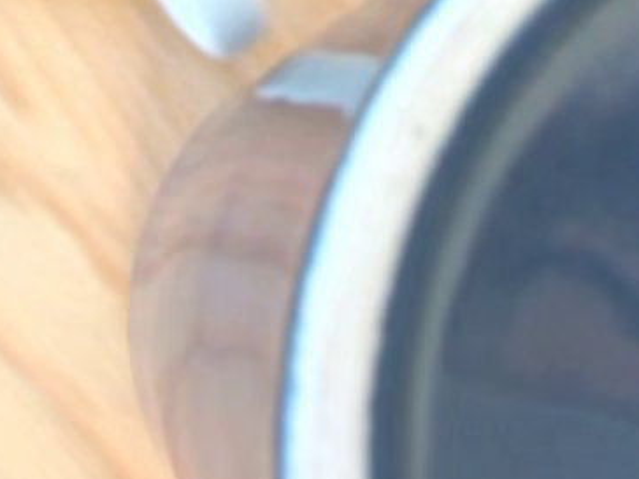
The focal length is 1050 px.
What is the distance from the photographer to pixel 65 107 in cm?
16.0

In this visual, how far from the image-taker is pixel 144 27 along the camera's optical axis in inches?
6.37

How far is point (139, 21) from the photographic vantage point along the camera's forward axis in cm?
16.2

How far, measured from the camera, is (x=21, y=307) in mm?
158

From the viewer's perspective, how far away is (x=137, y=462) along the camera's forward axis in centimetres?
15.8

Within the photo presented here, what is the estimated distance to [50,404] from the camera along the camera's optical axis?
0.516 feet

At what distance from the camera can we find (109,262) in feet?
0.522

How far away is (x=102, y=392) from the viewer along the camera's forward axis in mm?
158

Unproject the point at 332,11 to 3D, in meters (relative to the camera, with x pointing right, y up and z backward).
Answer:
(0.002, 0.036, -0.167)

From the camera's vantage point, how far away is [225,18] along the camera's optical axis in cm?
14.8

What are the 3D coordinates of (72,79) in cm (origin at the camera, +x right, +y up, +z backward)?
(-3.7, 2.4, -16.0)
